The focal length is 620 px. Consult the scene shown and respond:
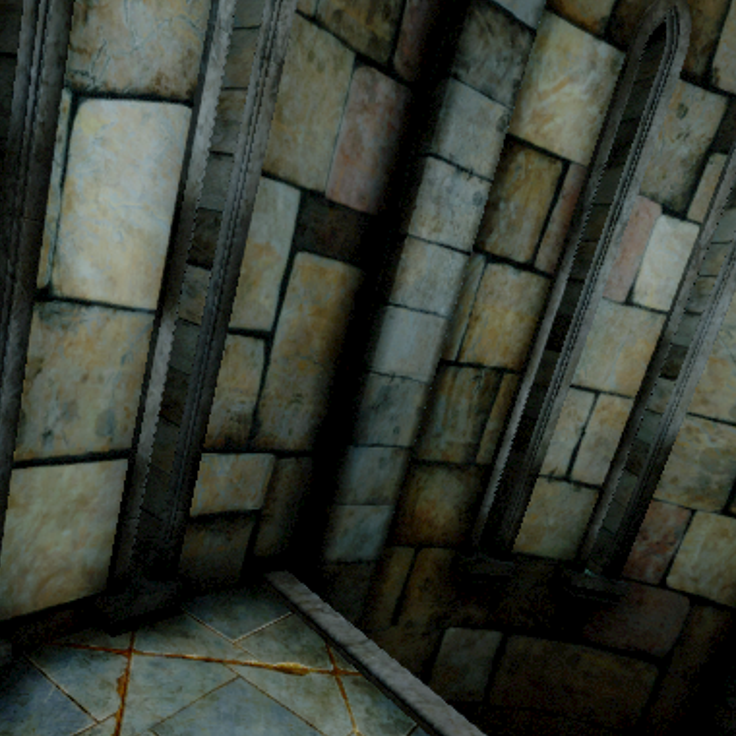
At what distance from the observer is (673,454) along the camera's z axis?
14.8 feet

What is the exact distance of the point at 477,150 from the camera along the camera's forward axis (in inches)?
133

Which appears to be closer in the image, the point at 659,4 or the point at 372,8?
the point at 372,8

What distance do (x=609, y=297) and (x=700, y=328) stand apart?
2.37ft

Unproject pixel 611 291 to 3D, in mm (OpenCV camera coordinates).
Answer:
(1524, -459, 4213)

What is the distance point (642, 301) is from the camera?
4292mm

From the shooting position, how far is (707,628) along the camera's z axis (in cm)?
469

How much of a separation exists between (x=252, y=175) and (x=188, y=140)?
32cm

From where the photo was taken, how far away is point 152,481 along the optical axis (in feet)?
9.18

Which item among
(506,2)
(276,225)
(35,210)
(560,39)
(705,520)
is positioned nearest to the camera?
(35,210)

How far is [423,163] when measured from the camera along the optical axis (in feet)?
10.6

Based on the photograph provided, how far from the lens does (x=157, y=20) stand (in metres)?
2.15

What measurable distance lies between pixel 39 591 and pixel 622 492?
12.9 ft

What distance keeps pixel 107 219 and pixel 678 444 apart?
13.1 feet

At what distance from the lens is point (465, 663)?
4469mm

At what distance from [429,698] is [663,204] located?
10.8 ft

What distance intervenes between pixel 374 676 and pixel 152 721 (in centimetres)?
104

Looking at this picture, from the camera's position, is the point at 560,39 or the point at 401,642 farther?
the point at 401,642

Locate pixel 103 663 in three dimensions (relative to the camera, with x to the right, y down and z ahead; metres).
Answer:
(-1.10, 1.22, 2.35)

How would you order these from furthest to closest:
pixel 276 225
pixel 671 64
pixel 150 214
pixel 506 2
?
pixel 671 64, pixel 506 2, pixel 276 225, pixel 150 214

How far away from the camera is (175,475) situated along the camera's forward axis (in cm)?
274

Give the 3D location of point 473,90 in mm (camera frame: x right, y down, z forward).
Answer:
(492, -1339, 3279)

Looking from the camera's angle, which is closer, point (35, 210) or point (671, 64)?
point (35, 210)
